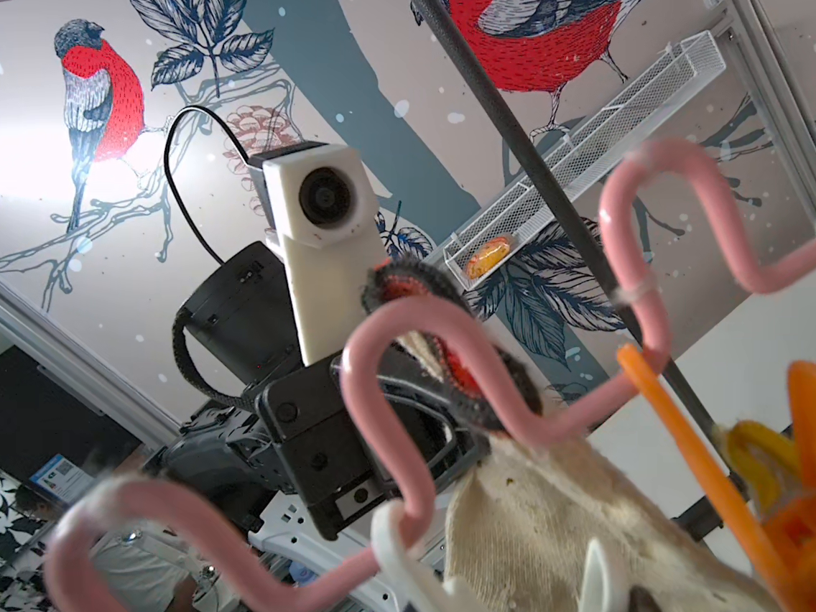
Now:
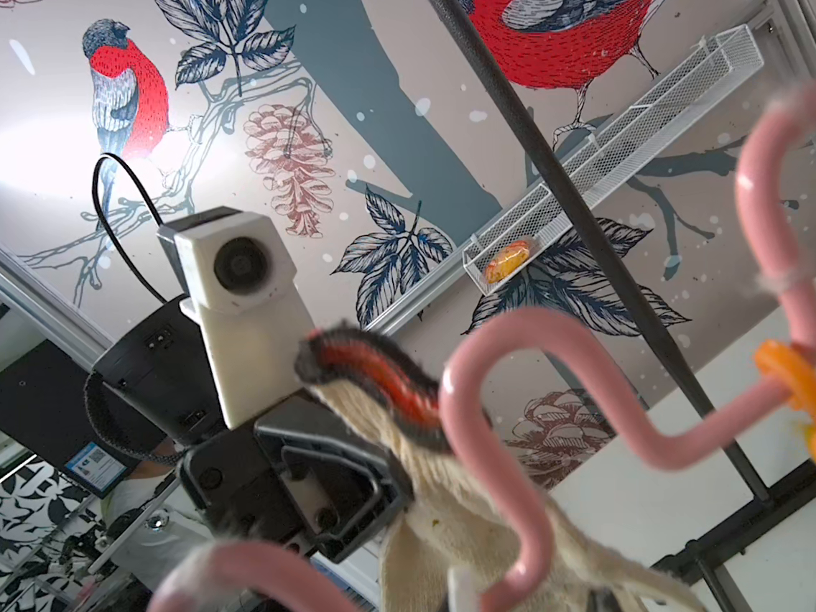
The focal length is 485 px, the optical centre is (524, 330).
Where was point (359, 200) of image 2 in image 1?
hidden
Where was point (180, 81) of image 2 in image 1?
[156, 82]
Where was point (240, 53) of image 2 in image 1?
[218, 55]
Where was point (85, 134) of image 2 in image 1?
[56, 135]
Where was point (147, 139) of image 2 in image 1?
[121, 140]
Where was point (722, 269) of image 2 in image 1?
[692, 265]
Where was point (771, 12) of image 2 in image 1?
[731, 21]
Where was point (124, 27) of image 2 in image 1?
[98, 28]
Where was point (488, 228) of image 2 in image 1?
[468, 225]
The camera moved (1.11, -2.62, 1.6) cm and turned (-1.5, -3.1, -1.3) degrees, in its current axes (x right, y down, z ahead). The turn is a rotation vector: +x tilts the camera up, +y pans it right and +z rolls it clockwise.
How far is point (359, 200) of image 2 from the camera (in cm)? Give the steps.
In image 1: hidden, so can't triangulate
Estimated depth ≈ 70.1 cm
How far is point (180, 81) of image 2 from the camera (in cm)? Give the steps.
In image 1: (156, 82)
Lens distortion: small, but non-square pixels can throw off triangulation
Estimated depth ≈ 62.6 cm
